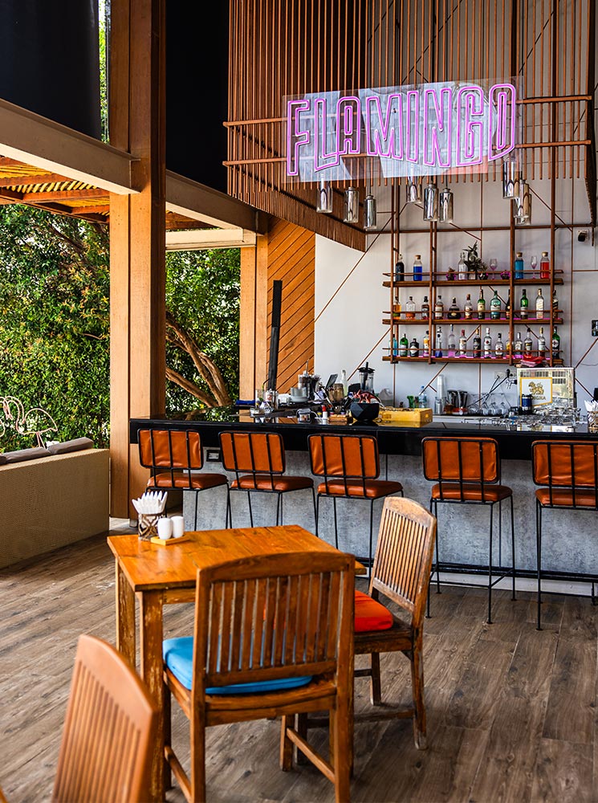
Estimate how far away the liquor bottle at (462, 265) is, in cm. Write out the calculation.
Edge pixels: (463, 251), (462, 280)
Physical size ≈ 31.8 cm
Size in the image = √((463 - 462)² + (280 - 251)²) = 29 px
Focal length ≈ 830 px
Distance = focal length · physical size / size in the image = 830 · 31.8 / 29 = 910.1 cm
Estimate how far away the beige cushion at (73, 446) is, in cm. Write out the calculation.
Edge pixels: (47, 450), (92, 440)
Physical size ≈ 40.2 cm
Size in the image = √((92 - 47)² + (450 - 440)²) = 46 px
Distance = focal length · physical size / size in the image = 830 · 40.2 / 46 = 725.3 cm
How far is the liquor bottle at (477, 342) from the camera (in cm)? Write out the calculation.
Edge pixels: (477, 328), (477, 358)
Physical size ≈ 33.0 cm
Size in the image = 358 - 328 = 30 px
Distance = focal length · physical size / size in the image = 830 · 33.0 / 30 = 913.0 cm
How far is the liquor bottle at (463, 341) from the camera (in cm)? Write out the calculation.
Edge pixels: (463, 329), (462, 357)
Physical size ≈ 30.4 cm
Size in the image = √((463 - 462)² + (357 - 329)²) = 28 px
Distance = focal length · physical size / size in the image = 830 · 30.4 / 28 = 901.1 cm
